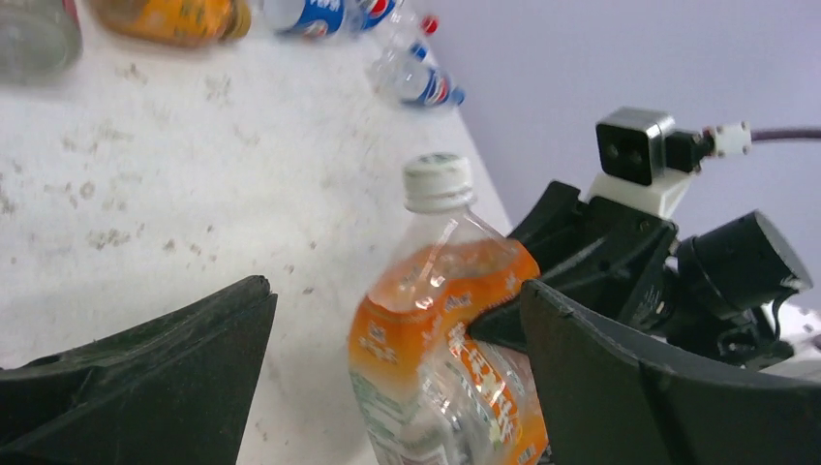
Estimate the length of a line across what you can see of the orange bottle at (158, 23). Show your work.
Actual size ≈ 11.6 cm
Edge pixels: (103, 23), (250, 23)
Size in pixels = 250 - 103 = 147 px
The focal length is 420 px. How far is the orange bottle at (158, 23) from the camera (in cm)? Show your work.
Distance = focal length · actual size / size in pixels = 420 · 11.6 / 147 = 33.1 cm
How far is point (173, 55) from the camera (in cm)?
33.9
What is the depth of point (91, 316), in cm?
22.9
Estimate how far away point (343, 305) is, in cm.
37.7
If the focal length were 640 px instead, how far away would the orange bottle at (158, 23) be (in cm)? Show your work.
Distance = focal length · actual size / size in pixels = 640 · 11.6 / 147 = 50.5 cm
